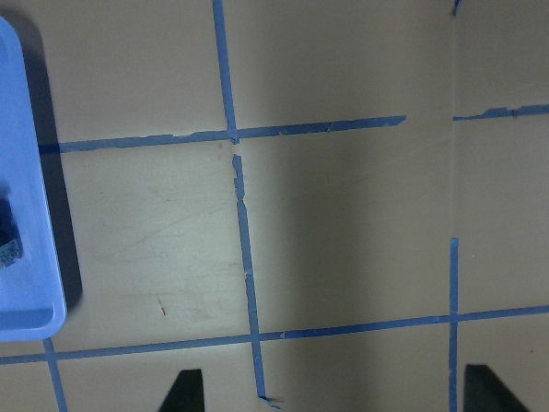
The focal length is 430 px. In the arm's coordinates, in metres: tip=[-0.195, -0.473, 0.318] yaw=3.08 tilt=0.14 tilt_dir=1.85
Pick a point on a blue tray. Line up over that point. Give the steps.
Blue tray: pixel (31, 290)
Where the gripper would land: (294, 207)
Offset right in the picture ≈ -0.297 m
Offset up in the picture ≈ -0.089 m
Picture right, in the arm's axes = (cos(yaw), sin(yaw)) = (cos(3.08), sin(3.08)) = (-0.998, 0.062)
Picture up, in the arm's axes = (-sin(yaw), cos(yaw)) = (-0.062, -0.998)
Move = offset right * picture right + offset up * picture up = -0.297 * (-0.998, 0.062) + (-0.089) * (-0.062, -0.998) = (0.302, 0.070) m
Target = tip + move = (-0.195, -0.473) + (0.302, 0.070) = (0.107, -0.403) m
Length of the move = sqrt(0.302^2 + 0.070^2) = 0.310 m
Lined up before the move (within 0.02 m)? 0.310 >= 0.02, so no
